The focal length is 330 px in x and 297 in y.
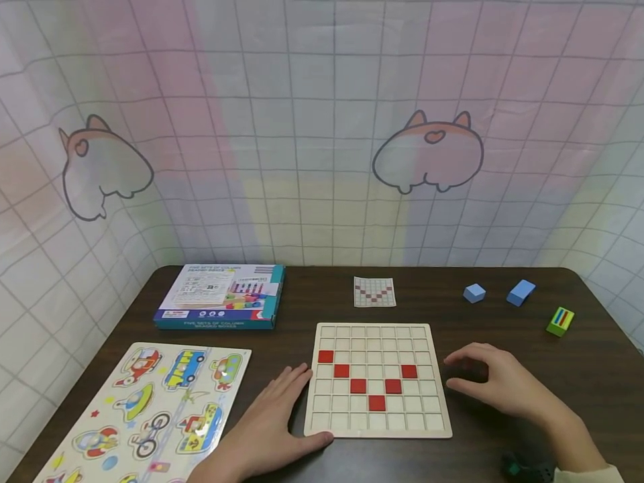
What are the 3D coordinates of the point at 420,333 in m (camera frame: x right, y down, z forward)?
(0.192, 0.200, 0.633)

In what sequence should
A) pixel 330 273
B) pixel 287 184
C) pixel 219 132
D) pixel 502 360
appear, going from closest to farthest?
pixel 502 360 → pixel 219 132 → pixel 287 184 → pixel 330 273

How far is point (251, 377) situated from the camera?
0.59 meters

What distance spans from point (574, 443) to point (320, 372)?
1.220 feet

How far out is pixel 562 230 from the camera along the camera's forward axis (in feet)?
2.28

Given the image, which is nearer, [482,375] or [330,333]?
[482,375]

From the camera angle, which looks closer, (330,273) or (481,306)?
(481,306)

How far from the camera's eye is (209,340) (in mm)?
661

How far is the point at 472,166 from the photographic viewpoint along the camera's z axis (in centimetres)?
61.8

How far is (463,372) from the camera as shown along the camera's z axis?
558mm

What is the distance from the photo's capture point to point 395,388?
1.803ft

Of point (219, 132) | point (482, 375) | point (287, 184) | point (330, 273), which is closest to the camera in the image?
point (482, 375)

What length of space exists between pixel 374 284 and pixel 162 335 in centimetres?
44.3

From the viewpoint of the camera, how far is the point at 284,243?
2.587 ft

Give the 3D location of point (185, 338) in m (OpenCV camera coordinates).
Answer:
(-0.258, 0.206, 0.669)

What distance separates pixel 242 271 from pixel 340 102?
1.480ft

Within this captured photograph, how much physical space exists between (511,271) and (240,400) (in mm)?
674

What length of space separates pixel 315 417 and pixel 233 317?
0.850 ft

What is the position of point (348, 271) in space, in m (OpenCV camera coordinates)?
(0.064, 0.081, 0.795)

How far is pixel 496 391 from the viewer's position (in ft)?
1.47

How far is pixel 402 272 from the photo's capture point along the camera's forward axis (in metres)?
0.79

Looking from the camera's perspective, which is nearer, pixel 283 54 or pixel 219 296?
pixel 283 54

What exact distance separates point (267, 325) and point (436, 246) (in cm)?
42.0
